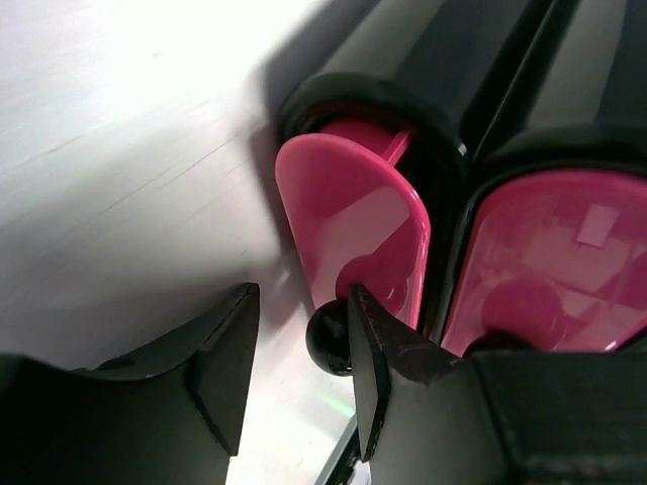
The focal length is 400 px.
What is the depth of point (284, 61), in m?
0.120
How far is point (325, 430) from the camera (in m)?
0.346
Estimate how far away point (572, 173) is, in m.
0.084
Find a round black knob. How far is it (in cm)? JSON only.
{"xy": [327, 332], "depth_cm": 15.0}
